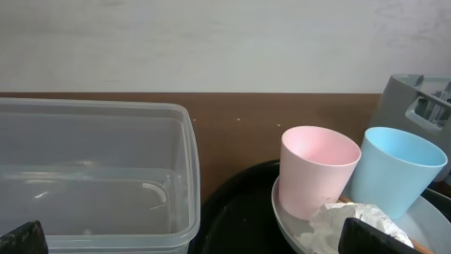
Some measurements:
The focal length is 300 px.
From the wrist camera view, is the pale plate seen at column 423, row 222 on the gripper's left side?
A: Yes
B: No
B
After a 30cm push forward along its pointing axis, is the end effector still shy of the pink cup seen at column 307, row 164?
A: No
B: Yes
A
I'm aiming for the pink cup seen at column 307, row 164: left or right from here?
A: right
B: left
A
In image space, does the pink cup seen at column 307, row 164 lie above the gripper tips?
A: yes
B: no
A
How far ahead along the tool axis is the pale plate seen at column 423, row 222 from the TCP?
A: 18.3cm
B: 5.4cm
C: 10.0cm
A
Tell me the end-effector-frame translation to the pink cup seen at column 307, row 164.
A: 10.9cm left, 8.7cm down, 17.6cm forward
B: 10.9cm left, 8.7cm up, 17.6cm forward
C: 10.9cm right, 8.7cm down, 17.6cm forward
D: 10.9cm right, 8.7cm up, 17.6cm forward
C
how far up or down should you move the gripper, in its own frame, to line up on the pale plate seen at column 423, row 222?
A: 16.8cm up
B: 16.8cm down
B
